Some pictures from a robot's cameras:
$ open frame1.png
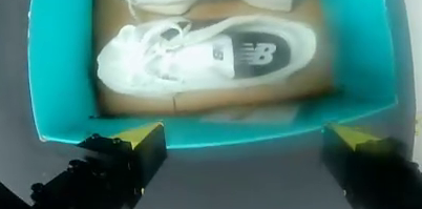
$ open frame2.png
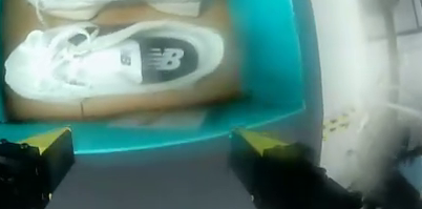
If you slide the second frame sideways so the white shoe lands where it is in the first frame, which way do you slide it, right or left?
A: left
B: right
B

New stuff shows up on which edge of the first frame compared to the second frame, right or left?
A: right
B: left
B

